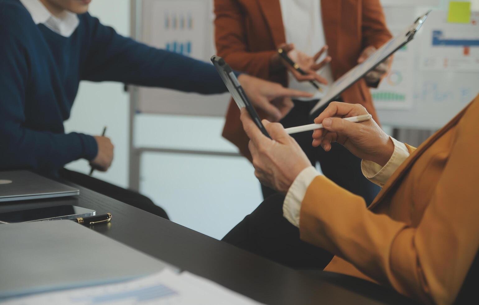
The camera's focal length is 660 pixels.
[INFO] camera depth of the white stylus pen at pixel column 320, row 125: 44.9 inches.
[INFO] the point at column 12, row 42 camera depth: 60.1 inches.
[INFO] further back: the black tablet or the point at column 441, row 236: The black tablet.
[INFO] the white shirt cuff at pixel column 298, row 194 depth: 39.5 inches.
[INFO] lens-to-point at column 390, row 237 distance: 36.3 inches.
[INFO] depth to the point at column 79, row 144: 63.2 inches.
